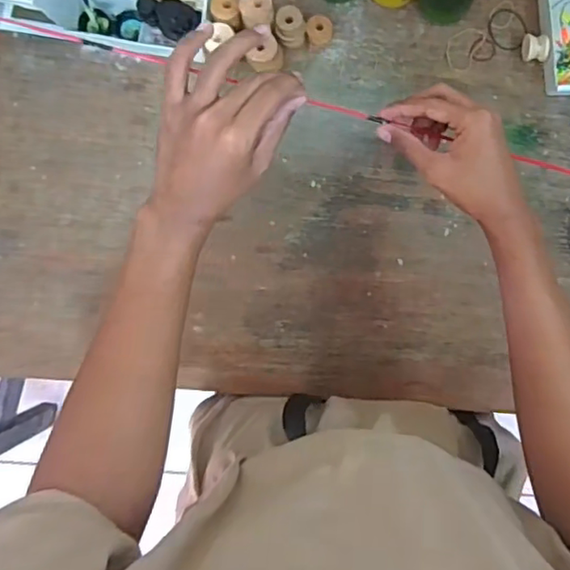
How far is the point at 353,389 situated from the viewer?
0.637 m

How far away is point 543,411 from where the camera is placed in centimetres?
40.8

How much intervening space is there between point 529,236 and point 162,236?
0.266m

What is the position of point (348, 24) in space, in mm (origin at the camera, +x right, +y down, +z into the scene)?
(71, -297, 622)

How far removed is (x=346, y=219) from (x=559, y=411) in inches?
12.28

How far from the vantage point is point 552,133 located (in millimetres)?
601

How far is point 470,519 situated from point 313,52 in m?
0.493

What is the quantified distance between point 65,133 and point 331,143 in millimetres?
282

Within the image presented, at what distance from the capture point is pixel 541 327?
1.337 ft

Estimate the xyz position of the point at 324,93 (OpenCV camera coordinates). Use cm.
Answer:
(4.5, -21.5, 62.5)

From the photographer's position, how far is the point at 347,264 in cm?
63.9

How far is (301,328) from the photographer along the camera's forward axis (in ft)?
2.090

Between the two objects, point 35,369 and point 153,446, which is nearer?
point 153,446

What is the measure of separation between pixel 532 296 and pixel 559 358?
0.047m

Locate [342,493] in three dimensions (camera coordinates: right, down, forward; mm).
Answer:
(37, 117, 360)

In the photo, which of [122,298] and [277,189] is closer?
[122,298]

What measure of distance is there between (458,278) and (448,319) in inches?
1.81

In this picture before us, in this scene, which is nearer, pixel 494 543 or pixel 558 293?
pixel 494 543

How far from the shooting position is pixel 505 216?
0.414 m

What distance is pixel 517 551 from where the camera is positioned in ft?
1.020

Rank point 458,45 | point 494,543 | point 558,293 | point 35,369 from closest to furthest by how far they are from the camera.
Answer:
1. point 494,543
2. point 558,293
3. point 458,45
4. point 35,369

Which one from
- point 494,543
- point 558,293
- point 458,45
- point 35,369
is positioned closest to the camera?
point 494,543

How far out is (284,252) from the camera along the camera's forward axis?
64.1 cm
